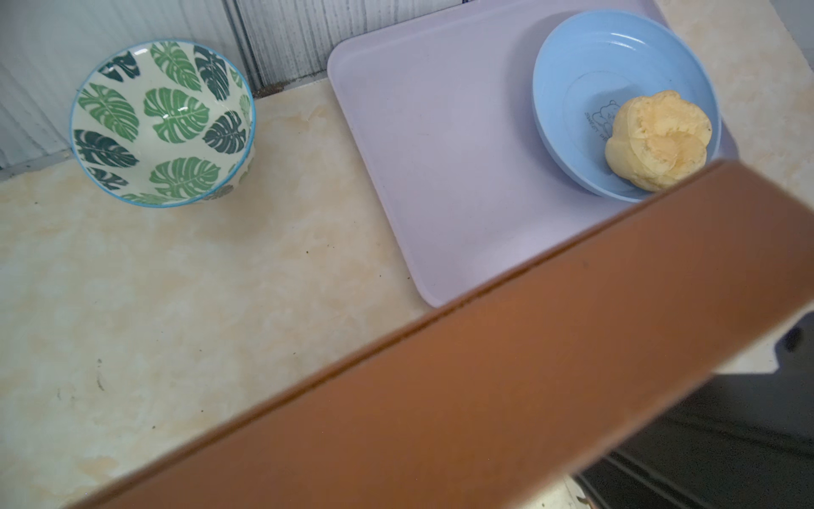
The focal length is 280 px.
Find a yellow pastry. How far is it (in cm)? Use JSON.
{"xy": [662, 128], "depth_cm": 26.7}
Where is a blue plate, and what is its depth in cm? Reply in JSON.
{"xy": [609, 57], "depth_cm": 31.2}
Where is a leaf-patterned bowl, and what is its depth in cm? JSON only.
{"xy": [162, 112], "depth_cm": 23.6}
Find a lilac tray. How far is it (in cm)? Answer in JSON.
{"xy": [430, 80], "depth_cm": 29.1}
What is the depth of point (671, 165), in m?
0.26
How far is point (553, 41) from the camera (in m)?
0.29
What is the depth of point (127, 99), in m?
0.22
